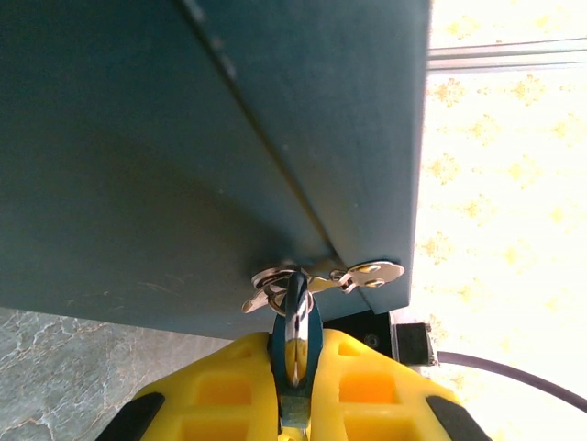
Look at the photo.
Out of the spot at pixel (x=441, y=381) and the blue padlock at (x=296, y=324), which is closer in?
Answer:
Between the spot at pixel (x=441, y=381) and the blue padlock at (x=296, y=324), the lens is nearest to the blue padlock at (x=296, y=324).
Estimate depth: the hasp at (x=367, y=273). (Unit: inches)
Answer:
The estimated depth of the hasp at (x=367, y=273) from the camera is 3.4 inches.
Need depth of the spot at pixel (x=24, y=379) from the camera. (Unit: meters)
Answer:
The distance between the lens and the spot at pixel (x=24, y=379) is 0.121 meters.
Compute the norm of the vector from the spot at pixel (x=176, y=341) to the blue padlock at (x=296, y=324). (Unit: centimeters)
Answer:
The distance of the spot at pixel (x=176, y=341) from the blue padlock at (x=296, y=324) is about 14.8 centimeters.
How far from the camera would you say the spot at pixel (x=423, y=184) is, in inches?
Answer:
From the viewpoint of this photo, the spot at pixel (x=423, y=184) is 25.4 inches away.
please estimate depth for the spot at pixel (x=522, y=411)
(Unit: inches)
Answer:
From the lens, the spot at pixel (x=522, y=411) is about 21.5 inches away.
